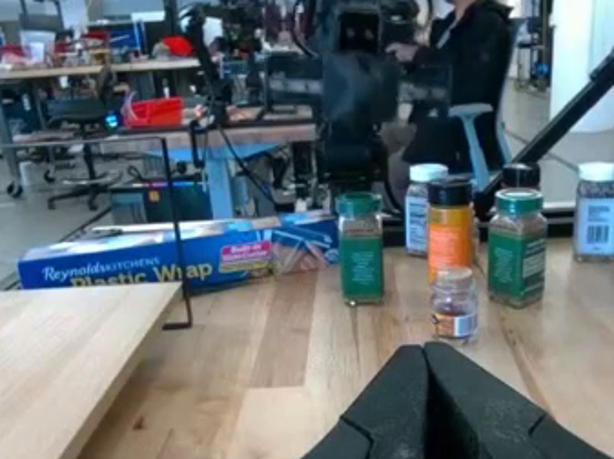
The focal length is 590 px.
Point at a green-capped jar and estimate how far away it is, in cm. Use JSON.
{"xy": [518, 226], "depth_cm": 55.6}
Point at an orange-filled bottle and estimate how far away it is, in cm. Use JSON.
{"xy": [449, 190], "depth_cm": 59.4}
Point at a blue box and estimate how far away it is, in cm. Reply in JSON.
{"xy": [239, 250], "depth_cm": 66.5}
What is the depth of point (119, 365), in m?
0.410
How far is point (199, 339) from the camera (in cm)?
54.1
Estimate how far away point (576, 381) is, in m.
0.443
